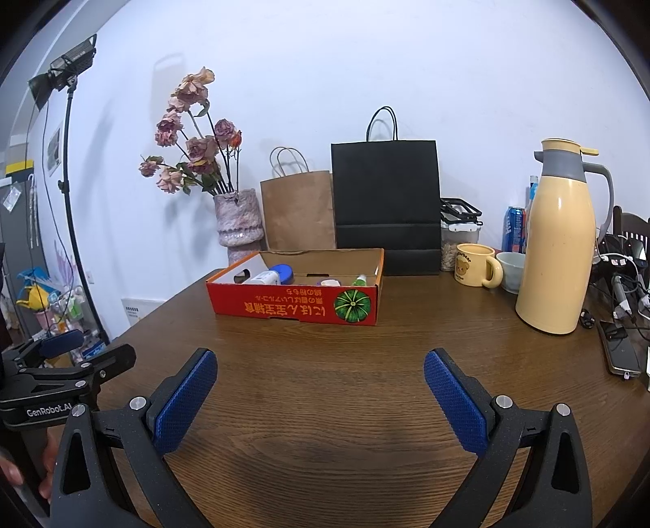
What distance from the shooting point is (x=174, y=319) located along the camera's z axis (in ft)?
1.510

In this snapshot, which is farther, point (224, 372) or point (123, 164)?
point (123, 164)

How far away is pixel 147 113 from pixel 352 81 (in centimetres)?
79.5

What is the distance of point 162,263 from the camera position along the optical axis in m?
0.870

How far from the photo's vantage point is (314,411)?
23.8 centimetres

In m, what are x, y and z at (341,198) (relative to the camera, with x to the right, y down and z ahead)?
(0.046, -0.178, 0.559)

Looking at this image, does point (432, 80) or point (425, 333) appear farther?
point (432, 80)

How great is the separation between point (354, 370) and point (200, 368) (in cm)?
24.1

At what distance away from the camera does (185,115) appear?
632 mm

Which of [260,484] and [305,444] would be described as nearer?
[260,484]

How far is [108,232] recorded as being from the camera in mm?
890

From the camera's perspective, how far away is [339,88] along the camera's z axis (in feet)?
1.784

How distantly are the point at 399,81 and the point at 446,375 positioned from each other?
0.725m

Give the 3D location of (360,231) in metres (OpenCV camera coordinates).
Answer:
(0.092, -0.104, 0.572)

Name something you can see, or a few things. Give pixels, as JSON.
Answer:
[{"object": "black light stand", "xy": [66, 185]}]

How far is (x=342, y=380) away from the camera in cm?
28.0

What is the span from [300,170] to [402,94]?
0.367 metres

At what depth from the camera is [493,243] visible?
2.011ft
